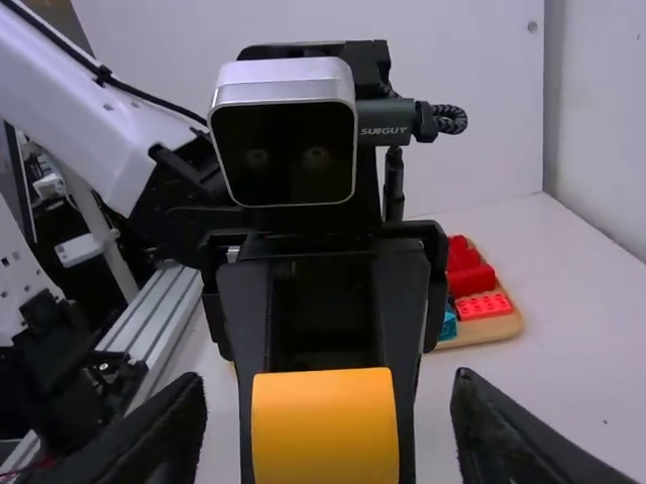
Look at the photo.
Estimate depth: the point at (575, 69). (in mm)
651 mm
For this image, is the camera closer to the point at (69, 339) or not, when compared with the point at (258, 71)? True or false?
false
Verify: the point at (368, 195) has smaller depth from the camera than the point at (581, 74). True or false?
true
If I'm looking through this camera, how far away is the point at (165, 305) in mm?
653 mm
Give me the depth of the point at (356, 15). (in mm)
664 mm
